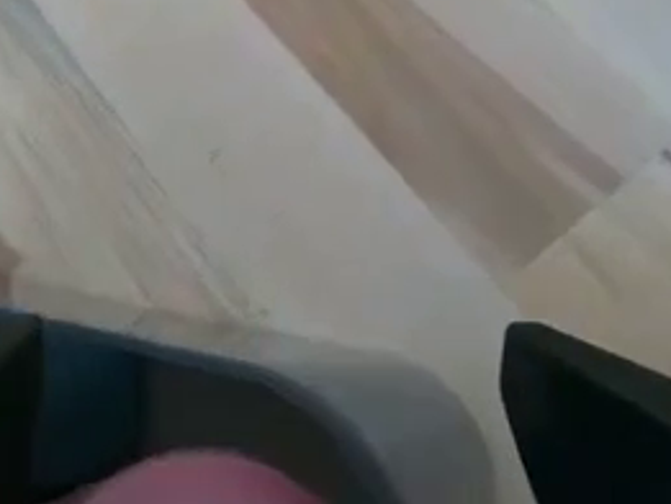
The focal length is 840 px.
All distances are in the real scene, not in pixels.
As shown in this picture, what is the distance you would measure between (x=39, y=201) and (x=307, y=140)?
0.078 metres

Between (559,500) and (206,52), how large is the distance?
0.447 feet

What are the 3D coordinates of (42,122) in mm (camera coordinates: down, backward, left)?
(-35, -216, 79)

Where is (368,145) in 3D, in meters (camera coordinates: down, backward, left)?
(-0.023, -0.183, -0.006)

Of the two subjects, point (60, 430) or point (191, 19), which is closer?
point (60, 430)

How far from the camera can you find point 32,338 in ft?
0.316

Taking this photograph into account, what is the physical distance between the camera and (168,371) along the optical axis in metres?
0.195

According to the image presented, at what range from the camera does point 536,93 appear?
17.1 centimetres

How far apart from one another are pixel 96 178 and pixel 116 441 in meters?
0.066

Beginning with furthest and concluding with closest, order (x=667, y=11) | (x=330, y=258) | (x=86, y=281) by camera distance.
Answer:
(x=86, y=281)
(x=330, y=258)
(x=667, y=11)

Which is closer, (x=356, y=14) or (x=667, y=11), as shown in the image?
(x=667, y=11)

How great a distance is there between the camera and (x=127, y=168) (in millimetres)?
205

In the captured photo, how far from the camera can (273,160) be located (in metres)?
0.191

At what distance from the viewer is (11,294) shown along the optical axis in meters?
0.214

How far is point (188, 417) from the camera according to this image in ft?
0.633

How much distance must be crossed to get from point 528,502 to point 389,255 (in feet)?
0.178

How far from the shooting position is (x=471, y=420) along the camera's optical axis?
17.3 centimetres

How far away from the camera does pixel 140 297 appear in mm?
202

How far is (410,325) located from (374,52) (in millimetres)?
59

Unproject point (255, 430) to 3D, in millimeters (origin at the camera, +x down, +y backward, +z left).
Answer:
(39, -186, 18)

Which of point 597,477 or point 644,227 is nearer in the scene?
point 597,477

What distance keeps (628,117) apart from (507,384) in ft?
0.246

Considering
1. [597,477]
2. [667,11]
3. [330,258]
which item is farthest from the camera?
[330,258]
